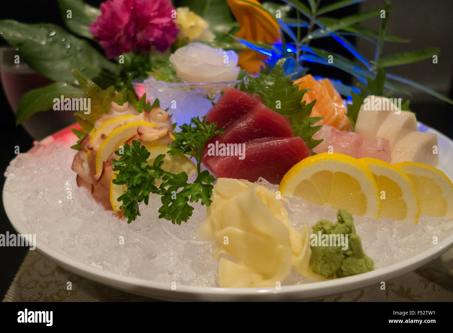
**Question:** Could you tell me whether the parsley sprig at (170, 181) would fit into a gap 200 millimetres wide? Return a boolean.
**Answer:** true

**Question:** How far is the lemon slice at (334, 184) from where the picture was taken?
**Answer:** 283 millimetres

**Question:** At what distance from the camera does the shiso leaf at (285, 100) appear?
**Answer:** 326 millimetres

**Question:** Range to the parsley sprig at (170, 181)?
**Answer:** 270 millimetres

